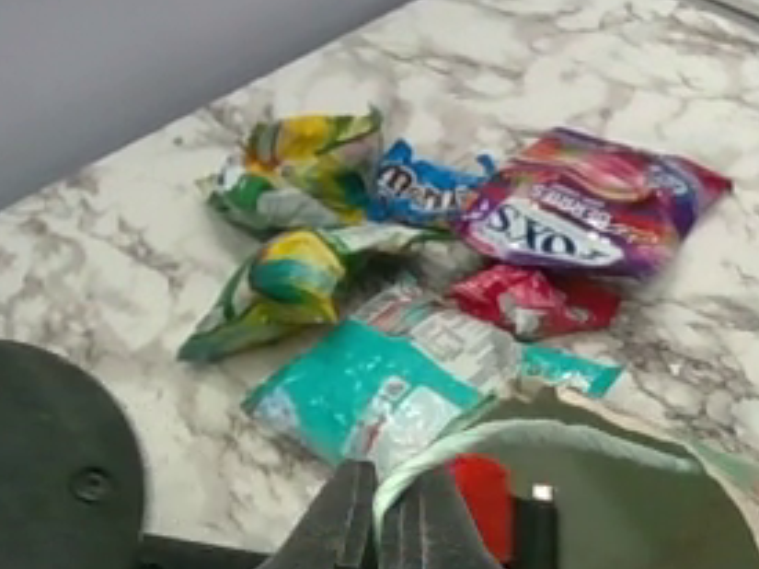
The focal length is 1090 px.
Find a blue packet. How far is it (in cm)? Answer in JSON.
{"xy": [418, 191], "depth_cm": 71.9}
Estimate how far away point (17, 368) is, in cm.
18.3
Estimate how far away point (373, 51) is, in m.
0.896
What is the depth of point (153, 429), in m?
0.631
